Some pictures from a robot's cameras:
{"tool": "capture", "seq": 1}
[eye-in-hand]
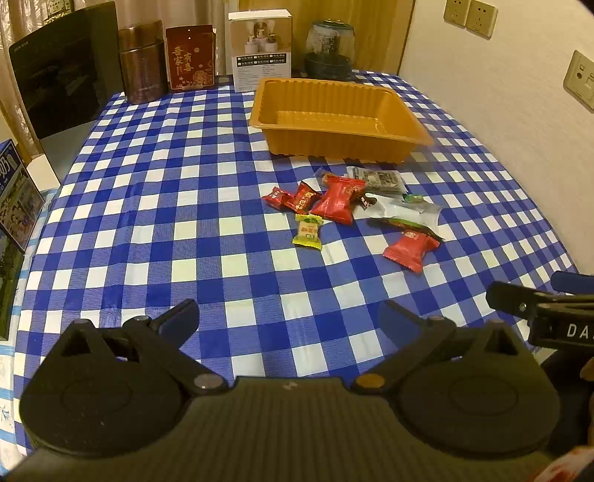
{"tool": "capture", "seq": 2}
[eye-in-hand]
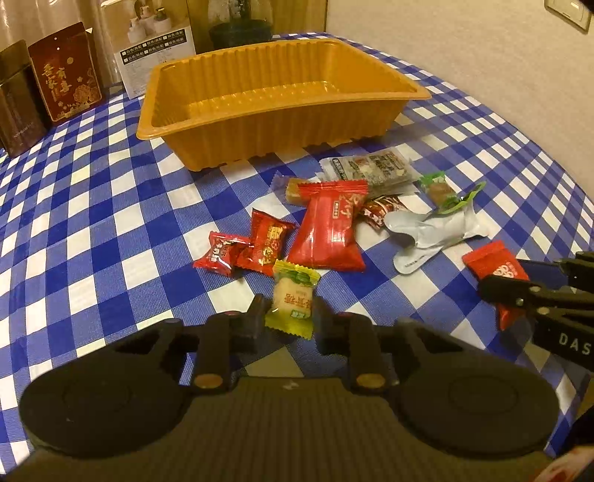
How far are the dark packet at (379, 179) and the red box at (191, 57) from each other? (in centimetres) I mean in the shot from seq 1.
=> 49.4
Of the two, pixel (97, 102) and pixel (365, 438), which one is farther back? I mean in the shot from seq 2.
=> pixel (97, 102)
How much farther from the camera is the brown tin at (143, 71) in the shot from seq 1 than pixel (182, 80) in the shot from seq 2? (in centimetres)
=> 16.5
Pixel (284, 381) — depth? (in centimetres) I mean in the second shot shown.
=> 6.1
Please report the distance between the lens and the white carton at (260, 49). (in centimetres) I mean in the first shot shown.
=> 50.2
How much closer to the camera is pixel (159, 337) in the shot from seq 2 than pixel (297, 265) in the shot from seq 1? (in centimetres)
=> 21.8
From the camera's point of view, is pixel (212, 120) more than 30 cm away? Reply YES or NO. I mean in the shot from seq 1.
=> YES.
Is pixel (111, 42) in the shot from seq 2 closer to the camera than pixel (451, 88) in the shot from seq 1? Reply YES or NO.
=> YES.
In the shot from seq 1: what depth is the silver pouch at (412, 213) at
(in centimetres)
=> 32.1
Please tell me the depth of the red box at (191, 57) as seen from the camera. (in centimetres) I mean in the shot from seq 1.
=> 50.4
